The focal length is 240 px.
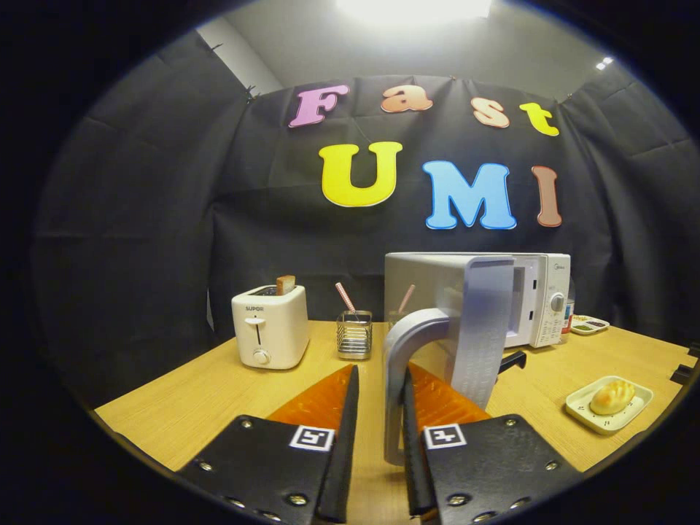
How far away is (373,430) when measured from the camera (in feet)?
0.782

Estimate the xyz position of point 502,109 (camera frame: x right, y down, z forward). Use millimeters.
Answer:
(672, -857, 719)

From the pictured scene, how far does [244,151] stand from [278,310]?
0.885 meters

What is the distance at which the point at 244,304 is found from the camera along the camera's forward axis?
423mm

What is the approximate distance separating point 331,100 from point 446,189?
71.8cm

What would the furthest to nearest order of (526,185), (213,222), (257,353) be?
(213,222)
(526,185)
(257,353)

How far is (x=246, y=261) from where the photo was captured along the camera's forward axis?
0.867 m

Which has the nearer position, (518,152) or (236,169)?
(518,152)

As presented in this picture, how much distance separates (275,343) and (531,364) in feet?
1.678

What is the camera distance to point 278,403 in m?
0.305

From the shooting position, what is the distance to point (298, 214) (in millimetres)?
845

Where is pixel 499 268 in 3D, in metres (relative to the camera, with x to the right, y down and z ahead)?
(0.083, 0.003, 0.115)

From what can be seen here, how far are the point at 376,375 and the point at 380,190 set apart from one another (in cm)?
67.3

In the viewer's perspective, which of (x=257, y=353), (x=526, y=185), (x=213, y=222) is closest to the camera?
(x=257, y=353)

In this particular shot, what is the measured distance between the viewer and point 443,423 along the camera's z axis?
0.221 feet

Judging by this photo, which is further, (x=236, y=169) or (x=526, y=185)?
(x=236, y=169)

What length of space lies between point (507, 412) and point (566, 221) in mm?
912

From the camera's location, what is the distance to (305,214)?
842 mm

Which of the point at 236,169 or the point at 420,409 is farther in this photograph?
the point at 236,169

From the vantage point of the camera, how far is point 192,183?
0.719 m

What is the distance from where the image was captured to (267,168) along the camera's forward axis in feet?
2.847

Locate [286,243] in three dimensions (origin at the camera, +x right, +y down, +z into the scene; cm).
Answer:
(-23.2, -8.2, 85.2)
